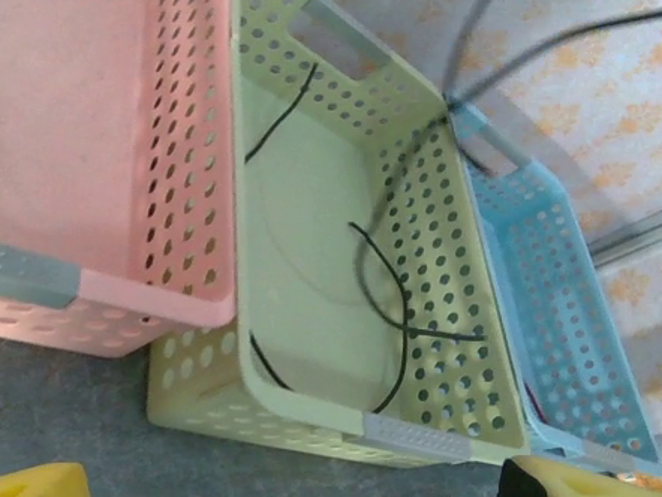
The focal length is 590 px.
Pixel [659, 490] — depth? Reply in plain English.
It's roughly 578 mm from the lens.
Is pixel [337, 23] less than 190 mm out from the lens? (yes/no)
No.
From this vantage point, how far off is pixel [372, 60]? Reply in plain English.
438 mm or so.
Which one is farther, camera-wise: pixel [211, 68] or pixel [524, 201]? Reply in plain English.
pixel [524, 201]
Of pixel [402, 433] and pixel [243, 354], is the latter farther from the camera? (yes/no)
No.
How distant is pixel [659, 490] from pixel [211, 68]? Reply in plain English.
approx 570 mm
